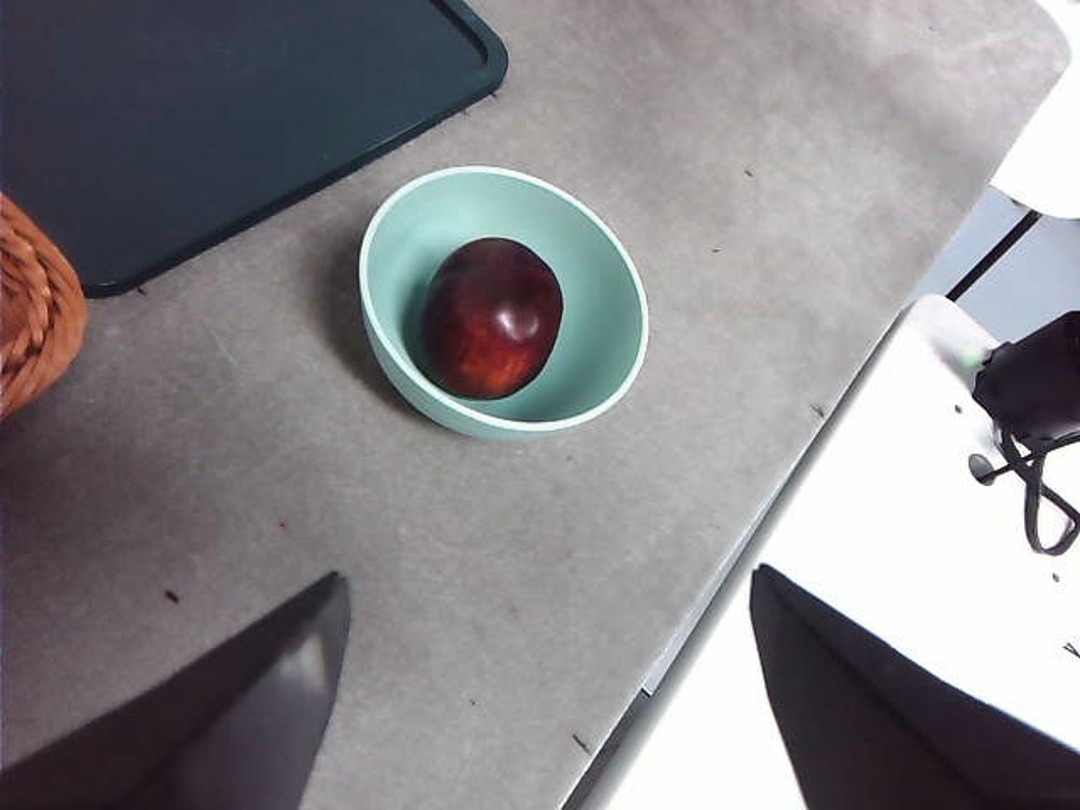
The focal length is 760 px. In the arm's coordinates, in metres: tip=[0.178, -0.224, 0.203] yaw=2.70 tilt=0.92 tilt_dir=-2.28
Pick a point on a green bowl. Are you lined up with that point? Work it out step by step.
Green bowl: at (610, 361)
Where the gripper would land if lowered vertically: (389, 734)
Offset right in the image ≈ 0.077 m
Offset up in the image ≈ 0.150 m
Image right, in the arm's axes = (cos(yaw), sin(yaw)) = (cos(2.70), sin(2.70)) = (-0.904, 0.427)
Image up, in the arm's axes = (-sin(yaw), cos(yaw)) = (-0.427, -0.904)
Move = offset right × image right + offset up × image up = 0.077 × (-0.904, 0.427) + 0.150 × (-0.427, -0.904) = (-0.134, -0.103) m
Goal = tip + move = (0.178, -0.224) + (-0.134, -0.103) = (0.044, -0.327) m
Length of the move = √((-0.134)² + (-0.103)²) = 0.169 m
Lined up (within 0.02 m)? 0.169 ≥ 0.02, so no
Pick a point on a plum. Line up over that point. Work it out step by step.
Plum: at (490, 316)
Where the gripper would land if lowered vertically: (389, 734)
Offset right in the image ≈ 0.015 m
Offset up in the image ≈ 0.143 m
Image right, in the arm's axes = (cos(yaw), sin(yaw)) = (cos(2.70), sin(2.70)) = (-0.904, 0.427)
Image up, in the arm's axes = (-sin(yaw), cos(yaw)) = (-0.427, -0.904)
Move = offset right × image right + offset up × image up = 0.015 × (-0.904, 0.427) + 0.143 × (-0.427, -0.904) = (-0.075, -0.123) m
Goal = tip + move = (0.178, -0.224) + (-0.075, -0.123) = (0.103, -0.347) m
Length of the move = √((-0.075)² + (-0.123)²) = 0.144 m
Already lined up (within 0.02 m)? 0.144 ≥ 0.02, so no
